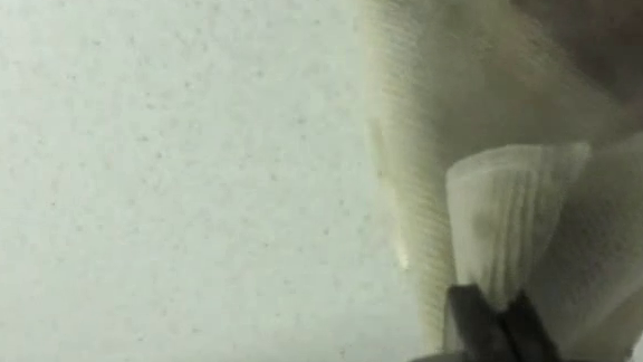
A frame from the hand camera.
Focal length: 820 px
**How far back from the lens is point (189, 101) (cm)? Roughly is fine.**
Close to 34 centimetres.

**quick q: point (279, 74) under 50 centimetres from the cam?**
Yes

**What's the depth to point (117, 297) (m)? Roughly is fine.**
Estimated at 0.45 metres.

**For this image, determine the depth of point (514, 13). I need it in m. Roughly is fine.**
Looks like 0.25 metres.

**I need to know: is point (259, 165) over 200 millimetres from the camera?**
Yes

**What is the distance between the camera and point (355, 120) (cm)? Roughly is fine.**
Around 33 centimetres.

